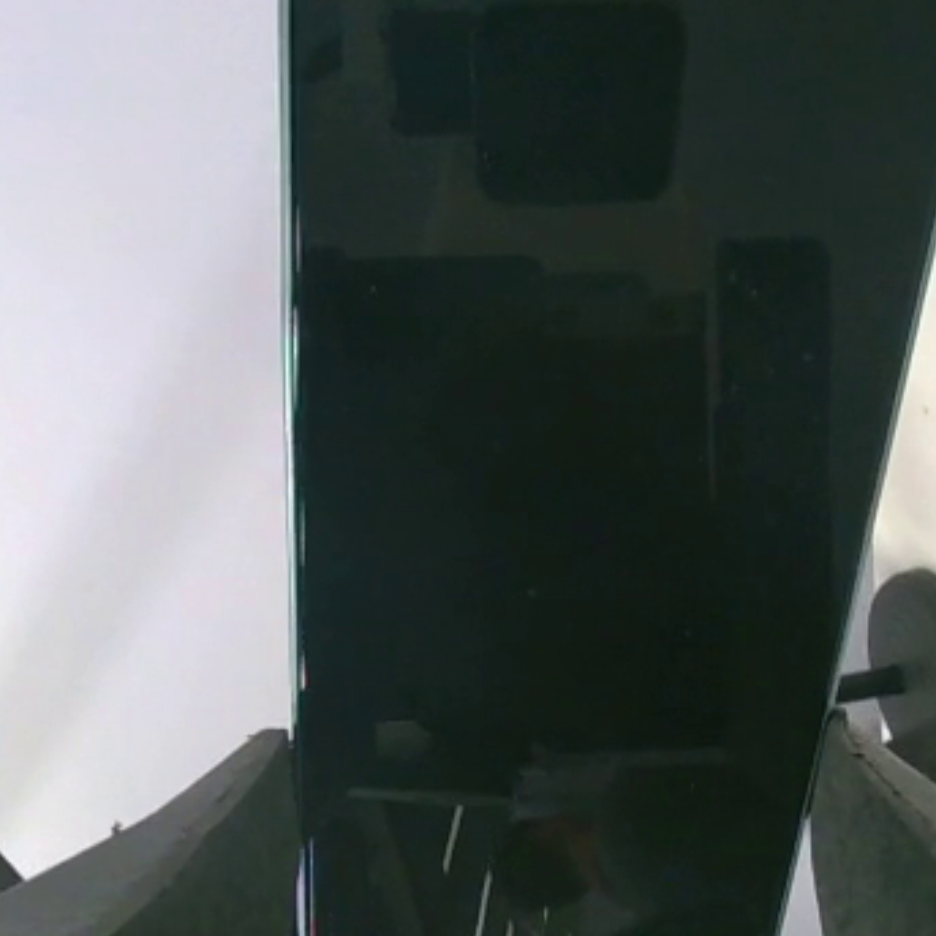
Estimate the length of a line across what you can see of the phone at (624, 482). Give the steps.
Actual size ≈ 6.3 cm
Edges: (292, 482), (877, 482)
Apparent size = 877 − 292 = 585 px
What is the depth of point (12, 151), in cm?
56.4
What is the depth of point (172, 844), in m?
0.098
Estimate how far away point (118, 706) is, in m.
0.656
